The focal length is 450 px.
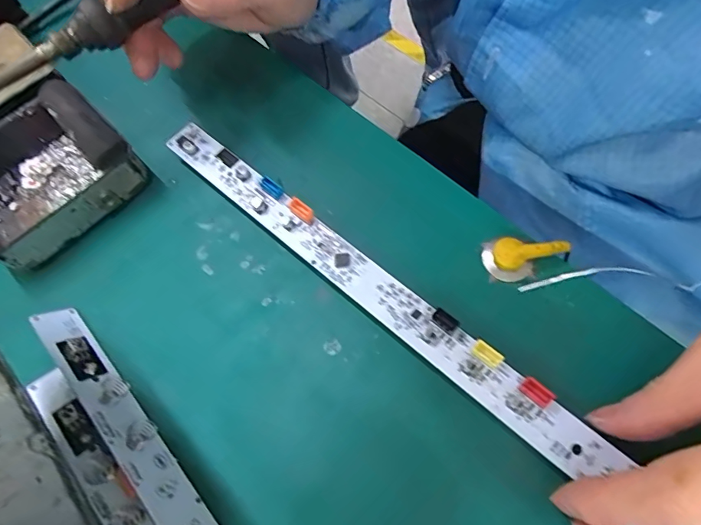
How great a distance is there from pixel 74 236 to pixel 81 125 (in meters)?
0.061

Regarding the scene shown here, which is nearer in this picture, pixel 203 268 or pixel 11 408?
pixel 11 408

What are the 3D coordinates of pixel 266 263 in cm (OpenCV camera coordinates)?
(-4.6, 0.1, 24.6)

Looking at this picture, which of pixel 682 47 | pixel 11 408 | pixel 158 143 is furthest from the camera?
pixel 158 143

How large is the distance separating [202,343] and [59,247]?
4.10 inches

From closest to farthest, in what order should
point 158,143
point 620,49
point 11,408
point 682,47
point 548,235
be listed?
1. point 11,408
2. point 682,47
3. point 620,49
4. point 158,143
5. point 548,235

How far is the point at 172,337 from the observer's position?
0.761 ft

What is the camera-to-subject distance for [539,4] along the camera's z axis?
250 mm

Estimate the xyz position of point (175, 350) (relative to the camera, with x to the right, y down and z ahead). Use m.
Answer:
(-0.088, 0.044, 0.228)

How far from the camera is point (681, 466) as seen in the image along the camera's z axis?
142 millimetres

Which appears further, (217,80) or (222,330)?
(217,80)

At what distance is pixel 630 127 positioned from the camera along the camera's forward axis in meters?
0.246

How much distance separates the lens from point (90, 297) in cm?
24.8

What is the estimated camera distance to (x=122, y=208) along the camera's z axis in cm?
26.8

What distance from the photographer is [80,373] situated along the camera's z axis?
8.55 inches

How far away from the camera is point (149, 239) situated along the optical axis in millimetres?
259

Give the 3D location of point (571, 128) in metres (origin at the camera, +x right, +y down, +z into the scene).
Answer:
(0.136, -0.082, 0.277)

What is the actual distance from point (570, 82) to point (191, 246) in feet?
0.802

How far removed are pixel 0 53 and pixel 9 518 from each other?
0.978ft

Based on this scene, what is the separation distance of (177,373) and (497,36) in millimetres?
275

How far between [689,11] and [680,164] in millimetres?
103

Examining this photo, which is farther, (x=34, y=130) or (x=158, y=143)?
(x=158, y=143)

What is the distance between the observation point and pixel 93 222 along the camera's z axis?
26.1 centimetres
